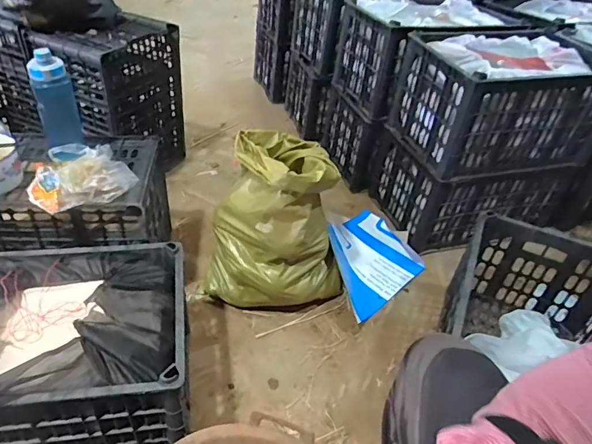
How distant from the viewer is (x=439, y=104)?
118.4cm

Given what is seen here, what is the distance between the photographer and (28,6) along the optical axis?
114.6cm

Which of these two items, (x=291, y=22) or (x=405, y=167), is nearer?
(x=405, y=167)

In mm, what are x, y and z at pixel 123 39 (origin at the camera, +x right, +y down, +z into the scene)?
(-520, -550, 1341)

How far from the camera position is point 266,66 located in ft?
6.664

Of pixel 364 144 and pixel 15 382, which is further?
pixel 364 144

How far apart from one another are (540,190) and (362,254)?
642mm

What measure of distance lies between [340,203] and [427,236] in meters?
0.337

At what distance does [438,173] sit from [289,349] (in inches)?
23.82

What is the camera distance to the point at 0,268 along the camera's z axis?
0.835m

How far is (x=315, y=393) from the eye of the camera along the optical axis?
1015mm

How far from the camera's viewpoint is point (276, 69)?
6.477ft

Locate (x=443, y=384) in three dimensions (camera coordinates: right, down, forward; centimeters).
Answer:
(18.7, 20.8, 59.0)

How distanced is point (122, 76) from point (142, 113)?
13.1 cm

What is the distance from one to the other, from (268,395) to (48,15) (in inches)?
44.32

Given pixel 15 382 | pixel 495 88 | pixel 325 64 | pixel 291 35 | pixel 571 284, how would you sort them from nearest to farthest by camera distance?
pixel 15 382 → pixel 495 88 → pixel 571 284 → pixel 325 64 → pixel 291 35

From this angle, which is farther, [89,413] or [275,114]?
[275,114]

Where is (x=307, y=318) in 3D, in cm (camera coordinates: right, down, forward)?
(2.9, 24.9, 117.3)

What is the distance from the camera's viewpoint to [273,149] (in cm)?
117.1

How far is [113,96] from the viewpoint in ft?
3.976

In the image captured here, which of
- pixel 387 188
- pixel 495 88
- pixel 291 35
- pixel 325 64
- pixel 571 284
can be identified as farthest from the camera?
pixel 291 35

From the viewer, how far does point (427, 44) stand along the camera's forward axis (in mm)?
1195

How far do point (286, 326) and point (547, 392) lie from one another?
858 millimetres
